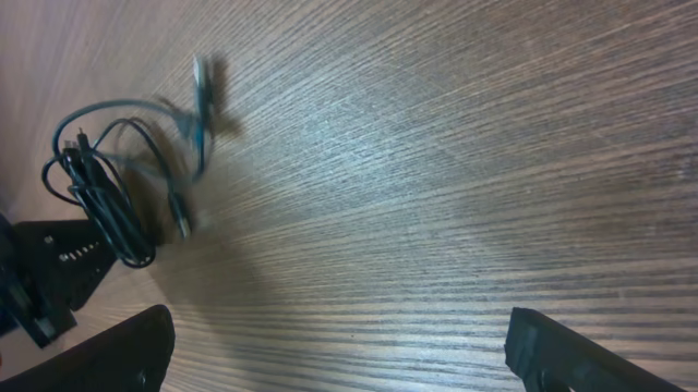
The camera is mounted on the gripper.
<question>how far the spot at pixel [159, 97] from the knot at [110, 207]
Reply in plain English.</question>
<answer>Straight line: 9.8 cm.</answer>
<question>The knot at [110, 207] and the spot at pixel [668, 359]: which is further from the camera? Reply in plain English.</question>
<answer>The knot at [110, 207] is farther.</answer>
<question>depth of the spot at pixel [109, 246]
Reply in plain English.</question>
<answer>Approximately 28.7 cm.</answer>
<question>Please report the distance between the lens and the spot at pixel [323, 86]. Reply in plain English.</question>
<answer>Looks like 15.9 cm.</answer>
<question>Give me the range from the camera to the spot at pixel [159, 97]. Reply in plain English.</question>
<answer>About 24.9 cm from the camera.</answer>
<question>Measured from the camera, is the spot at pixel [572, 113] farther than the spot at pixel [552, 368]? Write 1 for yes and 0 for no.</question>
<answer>1</answer>
